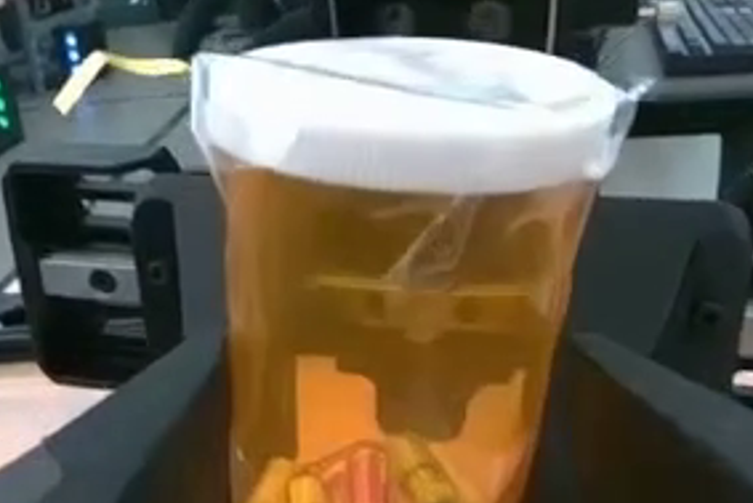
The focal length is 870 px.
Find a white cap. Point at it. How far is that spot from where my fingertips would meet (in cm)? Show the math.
Where the fingertips would meet: pixel (403, 377), depth: about 11.0 cm
White cap: pixel (432, 115), depth: about 7.7 cm
Forward = object depth - fingertip depth = 7.7 - 11.0 = -3.3 cm
Right of the fingertips: about 0.0 cm
Down from the fingertips: about -2.9 cm
Distance = sqrt(forward^2 + right^2 + down^2) = sqrt((-3.3)^2 + 0.0^2 + (-2.9)^2) = 4.4 cm
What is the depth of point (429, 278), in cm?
8.3
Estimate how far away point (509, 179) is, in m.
0.078
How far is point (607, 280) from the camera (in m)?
0.136
